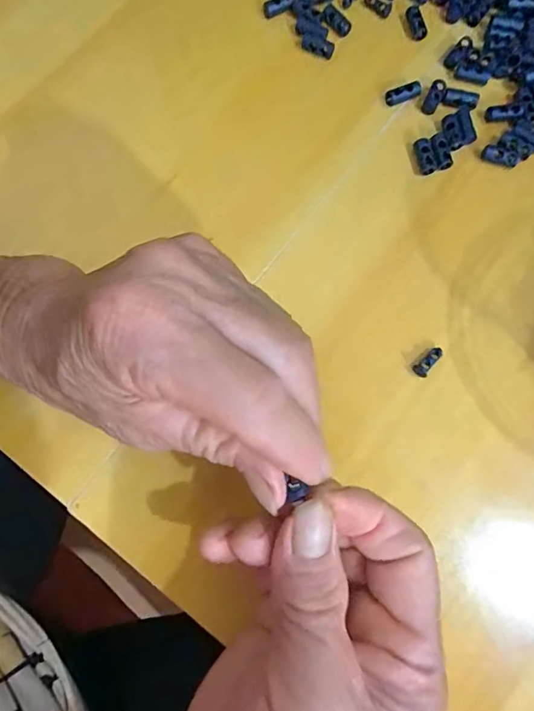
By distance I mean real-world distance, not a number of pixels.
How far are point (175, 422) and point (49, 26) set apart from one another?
255 millimetres

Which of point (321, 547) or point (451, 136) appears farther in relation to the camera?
point (451, 136)

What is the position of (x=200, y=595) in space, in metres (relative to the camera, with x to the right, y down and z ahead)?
(-0.028, 0.102, 0.197)

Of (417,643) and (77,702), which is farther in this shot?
(77,702)

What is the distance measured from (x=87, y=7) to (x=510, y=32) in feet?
0.79

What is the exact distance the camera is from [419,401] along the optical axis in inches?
8.72

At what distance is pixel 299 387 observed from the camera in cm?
14.0

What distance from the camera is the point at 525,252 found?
24.1cm

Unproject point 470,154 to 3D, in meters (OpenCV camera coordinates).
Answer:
(0.109, -0.108, 0.250)

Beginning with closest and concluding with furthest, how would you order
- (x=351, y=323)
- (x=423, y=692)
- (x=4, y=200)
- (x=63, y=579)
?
(x=423, y=692)
(x=351, y=323)
(x=4, y=200)
(x=63, y=579)

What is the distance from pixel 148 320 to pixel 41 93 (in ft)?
0.69

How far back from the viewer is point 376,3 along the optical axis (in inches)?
10.71

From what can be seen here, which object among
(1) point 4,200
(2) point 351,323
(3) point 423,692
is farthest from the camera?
(1) point 4,200

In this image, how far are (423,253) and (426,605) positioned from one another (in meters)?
0.16

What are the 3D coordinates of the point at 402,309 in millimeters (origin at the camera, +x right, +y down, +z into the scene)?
(68, -23, 231)

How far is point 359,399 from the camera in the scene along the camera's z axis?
8.72 inches

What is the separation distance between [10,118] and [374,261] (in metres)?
0.21

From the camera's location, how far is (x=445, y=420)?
0.22m

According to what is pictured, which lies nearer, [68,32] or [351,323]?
[351,323]

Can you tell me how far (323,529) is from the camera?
14.5 centimetres

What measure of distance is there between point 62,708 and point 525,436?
0.891 ft

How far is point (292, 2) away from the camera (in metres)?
0.27

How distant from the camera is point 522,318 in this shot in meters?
0.23
